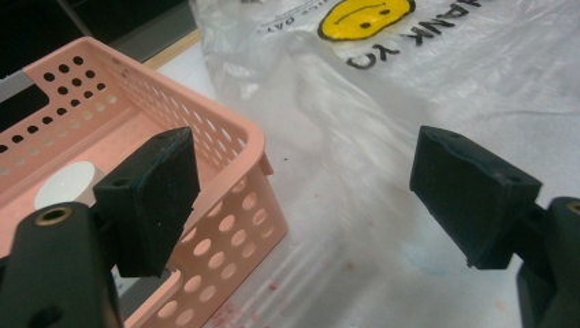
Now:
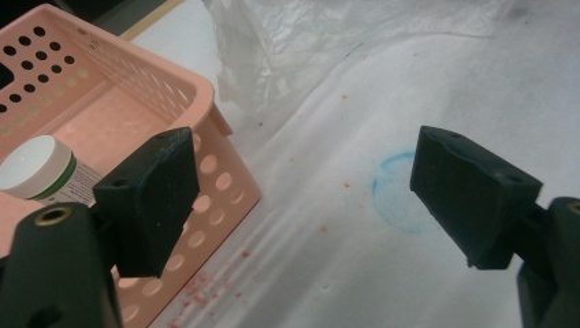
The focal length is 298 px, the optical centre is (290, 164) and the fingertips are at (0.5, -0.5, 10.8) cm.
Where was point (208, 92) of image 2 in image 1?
[260, 138]
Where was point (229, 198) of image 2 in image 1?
[261, 232]
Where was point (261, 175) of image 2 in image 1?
[287, 209]
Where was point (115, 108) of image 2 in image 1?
[140, 133]
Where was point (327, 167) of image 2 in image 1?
[352, 204]
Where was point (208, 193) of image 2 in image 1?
[245, 227]
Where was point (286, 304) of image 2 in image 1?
out of view
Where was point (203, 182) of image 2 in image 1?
[242, 217]
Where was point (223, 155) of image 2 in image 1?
[262, 192]
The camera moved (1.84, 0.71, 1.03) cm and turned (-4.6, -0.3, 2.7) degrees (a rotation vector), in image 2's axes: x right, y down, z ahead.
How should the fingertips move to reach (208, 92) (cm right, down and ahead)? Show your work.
In image 1: (260, 138)
Lens distortion: small
Without the rotation = (260, 138) rotated by (4.6, 0.3, -2.7) degrees = (260, 115)
Shift in x = 260 - 208 = 52 px
Pixels from centre = 260 - 290 = -30 px
Depth = (focal length * move right - pixels from centre * move ahead) / shift = (298 * 1.84 - (-30) * 1.03) / 52 = (548.32 - (-30.9)) / 52 = 579.22 / 52 = 11.1 cm
Right of the camera = (x - centre x) * depth / focal length = (208 - 290) * 11.1 / 298 = -3.1 cm
Down from the camera = (y - centre y) * depth / focal length = (92 - 164) * 11.1 / 298 = -2.7 cm
From the fingertips = (right, down, depth) - fingertips = (-3.1, -2.7, 11.1) - (0.5, -0.5, 10.8) = (-3.6, -2.2, 0.3) cm
Between the fingers? no
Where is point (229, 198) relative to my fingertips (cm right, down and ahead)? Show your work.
In image 1: (261, 232)
Lens distortion: small
Without the rotation = (261, 232) rotated by (4.6, 0.3, -2.7) degrees = (266, 208)
Shift in x = 266 - 229 = 37 px
Pixels from centre = 266 - 290 = -24 px
Depth = (focal length * move right - pixels from centre * move ahead) / shift = (298 * 1.84 - (-24) * 1.03) / 37 = (548.32 - (-24.72)) / 37 = 573.04 / 37 = 15.5 cm
Right of the camera = (x - centre x) * depth / focal length = (229 - 290) * 15.5 / 298 = -3.2 cm
Down from the camera = (y - centre y) * depth / focal length = (198 - 164) * 15.5 / 298 = 1.8 cm
From the fingertips = (right, down, depth) - fingertips = (-3.2, 1.8, 15.5) - (0.5, -0.5, 10.8) = (-3.7, 2.3, 4.7) cm
Between the fingers? no
